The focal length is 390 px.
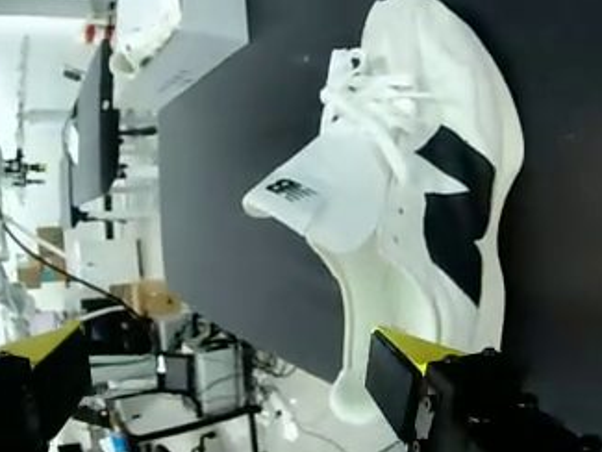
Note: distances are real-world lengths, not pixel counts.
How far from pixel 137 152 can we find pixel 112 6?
8.868 feet

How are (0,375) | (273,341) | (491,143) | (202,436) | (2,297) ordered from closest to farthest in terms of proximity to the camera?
(0,375) → (491,143) → (273,341) → (2,297) → (202,436)

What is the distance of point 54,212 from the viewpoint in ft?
12.055

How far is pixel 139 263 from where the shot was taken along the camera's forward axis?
367.7 centimetres

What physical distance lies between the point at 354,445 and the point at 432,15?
161.8 centimetres

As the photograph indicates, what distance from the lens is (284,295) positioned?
46.7 centimetres

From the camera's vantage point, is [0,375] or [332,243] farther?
[332,243]

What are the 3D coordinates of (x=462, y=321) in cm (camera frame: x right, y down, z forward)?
(9.3, 5.4, 20.6)

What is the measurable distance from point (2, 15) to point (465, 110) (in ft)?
17.347

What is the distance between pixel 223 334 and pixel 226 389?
309 millimetres

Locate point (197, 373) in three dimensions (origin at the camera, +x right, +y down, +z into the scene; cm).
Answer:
(-50.0, 75.7, 184.7)

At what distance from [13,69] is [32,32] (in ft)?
1.790

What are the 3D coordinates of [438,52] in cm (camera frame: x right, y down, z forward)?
(8.8, -10.3, 21.5)

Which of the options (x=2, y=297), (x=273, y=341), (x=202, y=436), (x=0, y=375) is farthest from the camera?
(x=202, y=436)

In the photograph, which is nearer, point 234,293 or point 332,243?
point 332,243

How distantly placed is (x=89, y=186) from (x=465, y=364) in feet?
6.442

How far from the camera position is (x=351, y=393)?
0.717ft

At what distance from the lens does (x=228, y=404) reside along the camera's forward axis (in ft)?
6.340

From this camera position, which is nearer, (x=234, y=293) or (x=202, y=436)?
(x=234, y=293)

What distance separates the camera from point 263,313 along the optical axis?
1.655ft

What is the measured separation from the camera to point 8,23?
3.327 metres

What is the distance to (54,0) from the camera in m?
3.586

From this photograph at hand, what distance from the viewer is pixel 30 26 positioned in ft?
11.558
